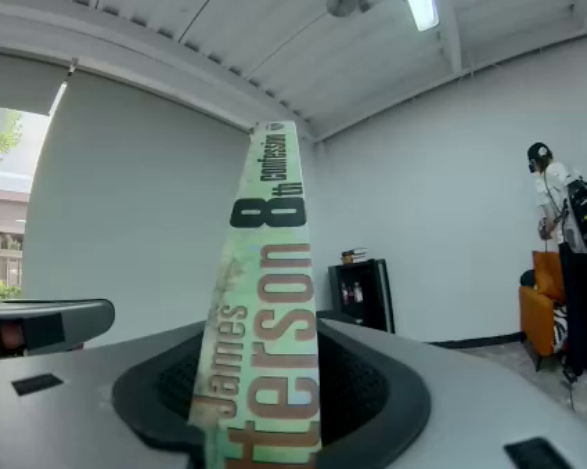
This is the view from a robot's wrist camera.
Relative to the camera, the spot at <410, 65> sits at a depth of 1.8m.
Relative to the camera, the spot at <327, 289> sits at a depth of 2.3m.
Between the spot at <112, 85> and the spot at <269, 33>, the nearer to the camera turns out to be the spot at <112, 85>.
